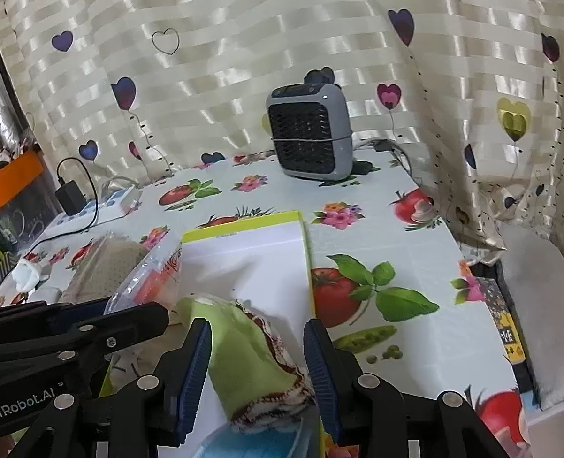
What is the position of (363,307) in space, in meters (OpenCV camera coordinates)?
(0.065, 0.060, 0.214)

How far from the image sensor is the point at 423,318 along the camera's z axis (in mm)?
190

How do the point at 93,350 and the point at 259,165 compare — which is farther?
the point at 259,165

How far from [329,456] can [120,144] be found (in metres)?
0.63

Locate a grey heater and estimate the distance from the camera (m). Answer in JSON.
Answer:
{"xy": [311, 132], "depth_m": 0.351}

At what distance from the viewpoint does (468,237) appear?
0.47m

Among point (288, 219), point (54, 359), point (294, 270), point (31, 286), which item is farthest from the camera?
point (31, 286)

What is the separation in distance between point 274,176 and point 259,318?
0.31m

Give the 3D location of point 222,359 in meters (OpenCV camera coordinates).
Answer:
(-0.030, 0.067, 0.135)

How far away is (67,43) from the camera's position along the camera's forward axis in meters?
0.38

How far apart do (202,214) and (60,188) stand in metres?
0.36

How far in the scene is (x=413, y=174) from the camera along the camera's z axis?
1.725 ft

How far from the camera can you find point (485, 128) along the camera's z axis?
359 mm

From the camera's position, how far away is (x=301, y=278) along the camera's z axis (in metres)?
0.25

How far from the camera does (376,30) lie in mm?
382

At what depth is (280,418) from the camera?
0.404ft

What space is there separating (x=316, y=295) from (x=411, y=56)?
397 mm

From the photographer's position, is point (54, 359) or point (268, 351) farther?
point (268, 351)

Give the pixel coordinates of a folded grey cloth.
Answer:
(548, 315)
